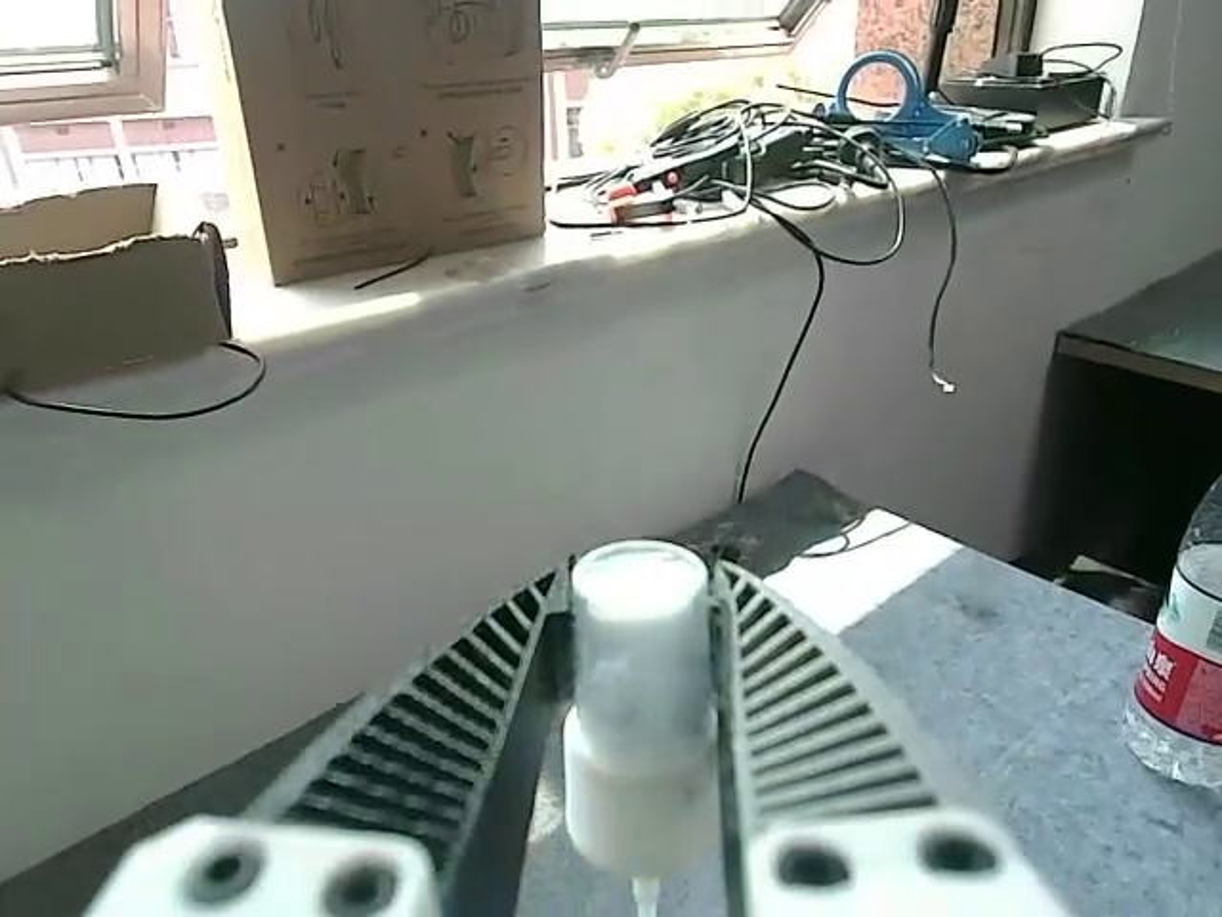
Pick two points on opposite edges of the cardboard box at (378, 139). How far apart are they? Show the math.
Real size ≈ 18.3 cm
Opposite edges: (222, 142), (541, 136)
Size in the image = √((541 − 222)² + (142 − 136)²) = 319 px
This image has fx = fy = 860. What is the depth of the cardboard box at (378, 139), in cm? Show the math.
Distance from the camera = focal length × real size / size in the image = 860 × 18.3 / 319 = 49.3 cm
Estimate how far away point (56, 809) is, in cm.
45.7
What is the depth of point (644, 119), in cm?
116.7
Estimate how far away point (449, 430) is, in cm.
54.1
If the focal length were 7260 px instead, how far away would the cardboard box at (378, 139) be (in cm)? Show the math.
Distance from the camera = focal length × real size / size in the image = 7260 × 18.3 / 319 = 416.5 cm
